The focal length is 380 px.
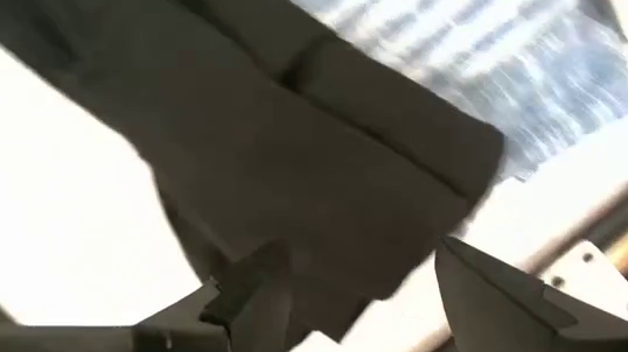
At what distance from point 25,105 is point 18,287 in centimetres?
17.8

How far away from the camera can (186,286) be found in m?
0.361

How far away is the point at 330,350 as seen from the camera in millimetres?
347

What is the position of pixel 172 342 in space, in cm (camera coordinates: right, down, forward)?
(-1.6, 1.8, 4.2)

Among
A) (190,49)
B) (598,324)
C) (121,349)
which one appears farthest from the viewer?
(190,49)

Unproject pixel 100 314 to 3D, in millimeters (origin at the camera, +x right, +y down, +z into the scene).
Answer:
(-207, 135, 374)

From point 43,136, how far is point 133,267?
14.8 centimetres

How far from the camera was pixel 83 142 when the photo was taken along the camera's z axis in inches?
14.25

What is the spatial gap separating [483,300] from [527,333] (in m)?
0.014

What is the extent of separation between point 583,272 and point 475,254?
25.0 centimetres

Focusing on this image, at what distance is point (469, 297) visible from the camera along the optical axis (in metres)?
0.084

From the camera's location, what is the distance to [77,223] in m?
0.369

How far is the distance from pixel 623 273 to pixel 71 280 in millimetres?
476

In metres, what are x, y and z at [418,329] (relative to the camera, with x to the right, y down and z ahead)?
(0.094, 0.139, 0.335)

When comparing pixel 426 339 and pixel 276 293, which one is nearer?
pixel 276 293

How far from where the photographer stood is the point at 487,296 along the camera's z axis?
0.076 m

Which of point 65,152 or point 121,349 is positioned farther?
point 65,152

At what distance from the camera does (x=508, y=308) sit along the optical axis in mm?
69

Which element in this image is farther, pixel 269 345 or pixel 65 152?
pixel 65 152

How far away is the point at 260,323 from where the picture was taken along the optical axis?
74 millimetres

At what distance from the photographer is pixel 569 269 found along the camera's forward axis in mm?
273

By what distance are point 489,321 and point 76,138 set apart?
39.0 centimetres

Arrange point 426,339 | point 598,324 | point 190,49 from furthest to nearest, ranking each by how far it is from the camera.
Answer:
1. point 426,339
2. point 190,49
3. point 598,324
